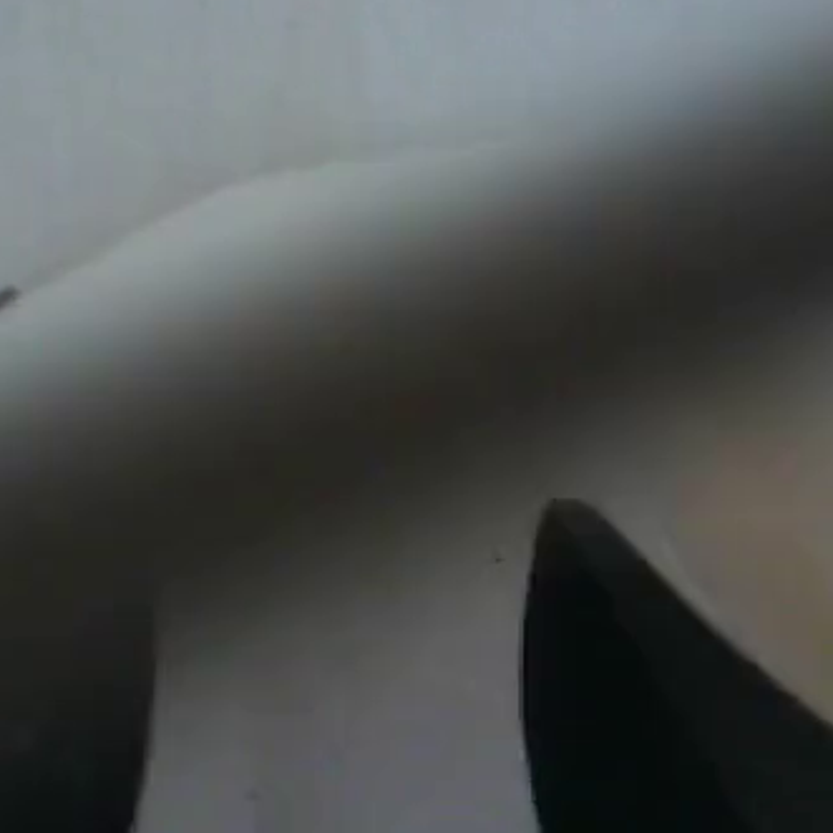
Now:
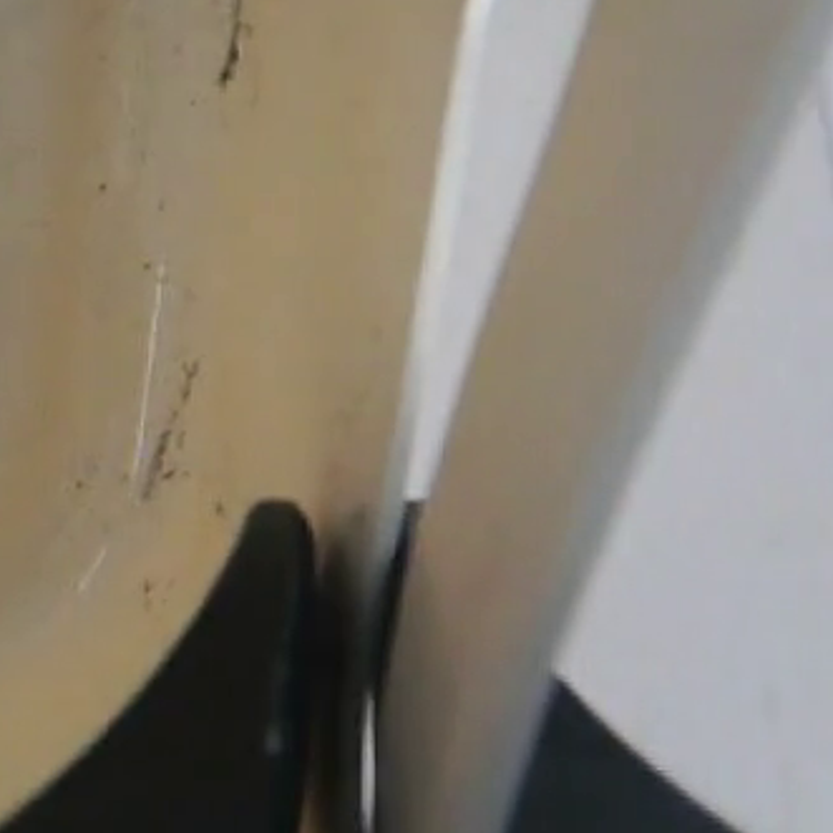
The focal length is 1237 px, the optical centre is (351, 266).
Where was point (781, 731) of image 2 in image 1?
out of view
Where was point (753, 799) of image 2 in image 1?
out of view
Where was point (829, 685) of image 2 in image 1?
out of view
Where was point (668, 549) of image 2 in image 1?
out of view
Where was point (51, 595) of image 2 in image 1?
out of view
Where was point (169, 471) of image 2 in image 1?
out of view
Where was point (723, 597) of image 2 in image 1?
out of view
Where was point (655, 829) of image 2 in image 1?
on the gripper
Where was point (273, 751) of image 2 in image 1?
on the gripper
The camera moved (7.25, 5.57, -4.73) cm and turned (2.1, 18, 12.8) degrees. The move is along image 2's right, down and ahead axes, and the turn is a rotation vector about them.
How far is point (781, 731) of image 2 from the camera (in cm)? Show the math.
In image 1: out of view, so can't triangulate
Depth by eye ≈ 29.9 cm
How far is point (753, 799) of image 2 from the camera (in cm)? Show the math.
In image 1: out of view, so can't triangulate
Depth by eye ≈ 29.6 cm
